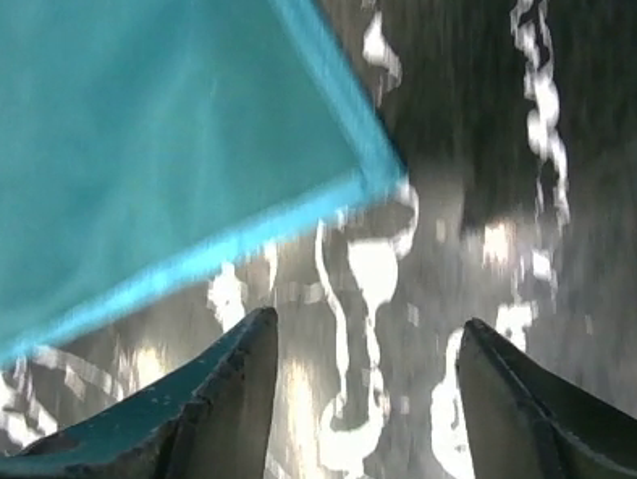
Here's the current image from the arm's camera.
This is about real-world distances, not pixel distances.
### need distance the spot at pixel (x=29, y=387) to the spot at pixel (x=341, y=148)
Spell it out.
One hundred fifty-seven millimetres.

### The spot at pixel (x=26, y=298) and the spot at pixel (x=427, y=165): which one is nearer to the camera?
The spot at pixel (x=427, y=165).

### When you look at this picture and think about how far things are from the camera, which would you say is nearer, the spot at pixel (x=29, y=387) or the spot at pixel (x=527, y=442)?
The spot at pixel (x=527, y=442).

### How far off is the spot at pixel (x=490, y=220) from whoever took this picture? Spell it out.
One hundred sixty-three millimetres.

### Is it more than 300 millimetres from the camera to the spot at pixel (x=341, y=148)?
No.

### I'd like the distance from the camera to the spot at pixel (x=188, y=38). Spell it out.
One hundred fifty-seven millimetres.

